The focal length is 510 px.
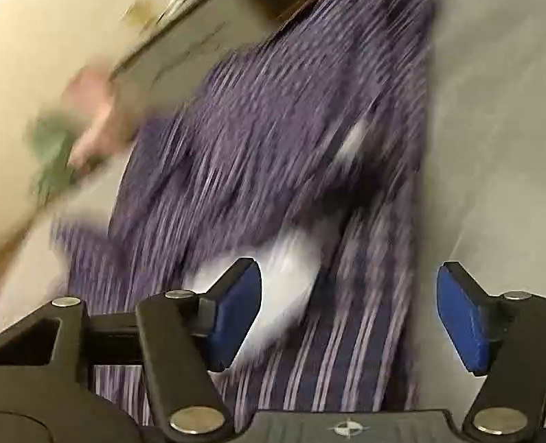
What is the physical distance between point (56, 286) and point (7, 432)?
23.74 inches

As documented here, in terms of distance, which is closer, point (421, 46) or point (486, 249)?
point (486, 249)

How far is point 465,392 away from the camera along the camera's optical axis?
0.18m

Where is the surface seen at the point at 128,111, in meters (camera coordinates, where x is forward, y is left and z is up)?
(2.307, 0.681, 0.494)

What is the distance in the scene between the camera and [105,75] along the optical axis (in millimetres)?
2232

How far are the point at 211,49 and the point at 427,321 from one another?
161.7 centimetres

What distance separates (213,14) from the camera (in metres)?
1.58

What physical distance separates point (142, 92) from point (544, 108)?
1.80 m

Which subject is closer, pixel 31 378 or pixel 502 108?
pixel 31 378

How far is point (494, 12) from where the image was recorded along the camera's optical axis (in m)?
0.33

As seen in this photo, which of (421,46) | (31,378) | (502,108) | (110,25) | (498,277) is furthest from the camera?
(110,25)

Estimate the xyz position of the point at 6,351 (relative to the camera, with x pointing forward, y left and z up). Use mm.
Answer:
(80, 47, -24)

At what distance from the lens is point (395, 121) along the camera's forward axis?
30.0cm

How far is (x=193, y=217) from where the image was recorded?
1.318 feet

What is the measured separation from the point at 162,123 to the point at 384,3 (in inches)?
11.38

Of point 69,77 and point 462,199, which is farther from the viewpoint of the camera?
point 69,77

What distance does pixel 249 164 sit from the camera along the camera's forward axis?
389 millimetres

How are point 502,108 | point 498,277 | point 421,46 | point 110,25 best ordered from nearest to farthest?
point 498,277 → point 502,108 → point 421,46 → point 110,25

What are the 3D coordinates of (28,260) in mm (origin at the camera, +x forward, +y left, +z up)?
(807, 416, -75)

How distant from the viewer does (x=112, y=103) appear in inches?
88.42

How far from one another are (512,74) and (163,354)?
27.3cm

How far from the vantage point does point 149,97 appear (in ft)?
6.18

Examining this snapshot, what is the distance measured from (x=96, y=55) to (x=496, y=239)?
229.7 centimetres
